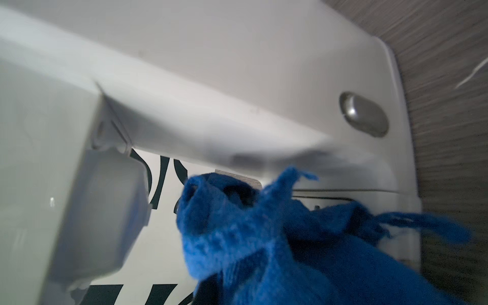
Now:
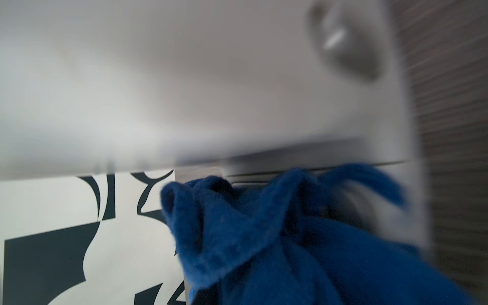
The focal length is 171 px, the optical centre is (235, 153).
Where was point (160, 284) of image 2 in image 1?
[175, 284]
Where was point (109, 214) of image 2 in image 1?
[154, 202]
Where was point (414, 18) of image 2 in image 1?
[419, 105]
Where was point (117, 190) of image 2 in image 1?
[164, 186]
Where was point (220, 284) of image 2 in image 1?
on the gripper
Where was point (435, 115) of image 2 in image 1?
[429, 169]
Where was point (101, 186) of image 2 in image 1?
[154, 179]
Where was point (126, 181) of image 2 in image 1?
[173, 181]
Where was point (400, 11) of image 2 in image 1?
[411, 98]
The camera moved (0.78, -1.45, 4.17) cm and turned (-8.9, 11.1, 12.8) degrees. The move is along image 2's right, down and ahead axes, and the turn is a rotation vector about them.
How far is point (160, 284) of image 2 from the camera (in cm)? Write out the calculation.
In image 1: (175, 284)
Lens distortion: small, but non-square pixels can throw off triangulation
Depth ≈ 42.3 cm
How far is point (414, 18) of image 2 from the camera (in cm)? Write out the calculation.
In image 1: (419, 105)
Lens distortion: small, but non-square pixels can throw off triangulation
Depth ≈ 6.0 cm
